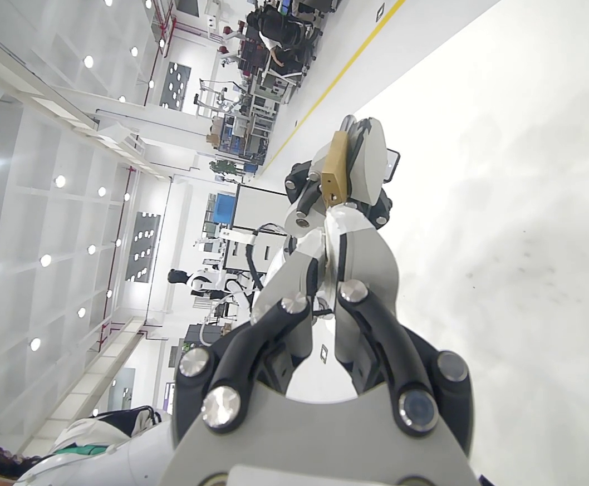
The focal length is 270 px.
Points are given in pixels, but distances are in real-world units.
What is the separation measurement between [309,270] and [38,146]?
5192mm

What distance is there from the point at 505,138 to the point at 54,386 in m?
6.96

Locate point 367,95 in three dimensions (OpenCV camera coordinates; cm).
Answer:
(65.7, -129.5, 218.0)

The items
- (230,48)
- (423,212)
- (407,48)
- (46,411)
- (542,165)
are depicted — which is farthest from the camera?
(230,48)

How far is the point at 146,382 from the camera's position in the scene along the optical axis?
6.07m

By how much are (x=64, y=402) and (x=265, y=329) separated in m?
7.12

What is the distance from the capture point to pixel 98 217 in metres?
5.50

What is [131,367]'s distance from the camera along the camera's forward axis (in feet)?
19.83

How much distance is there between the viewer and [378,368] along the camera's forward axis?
0.244 ft

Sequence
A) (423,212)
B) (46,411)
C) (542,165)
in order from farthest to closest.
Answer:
1. (46,411)
2. (423,212)
3. (542,165)

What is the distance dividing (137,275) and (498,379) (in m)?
7.39

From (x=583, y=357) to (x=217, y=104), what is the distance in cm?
708.5

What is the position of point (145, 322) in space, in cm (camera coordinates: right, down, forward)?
(-344.3, 182.7, 655.5)

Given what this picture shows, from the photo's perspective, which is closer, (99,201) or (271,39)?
(271,39)

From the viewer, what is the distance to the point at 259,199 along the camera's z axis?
2.35m

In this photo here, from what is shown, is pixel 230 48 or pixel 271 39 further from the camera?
pixel 230 48

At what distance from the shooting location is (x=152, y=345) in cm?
627.3

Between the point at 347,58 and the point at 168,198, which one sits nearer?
the point at 347,58

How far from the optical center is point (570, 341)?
21.3cm

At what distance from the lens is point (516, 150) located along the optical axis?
274 mm

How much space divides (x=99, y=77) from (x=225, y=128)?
2.28 m

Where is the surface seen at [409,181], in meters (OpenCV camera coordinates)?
(0.211, -0.113, 0.454)

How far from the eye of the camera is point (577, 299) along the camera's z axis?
211 millimetres
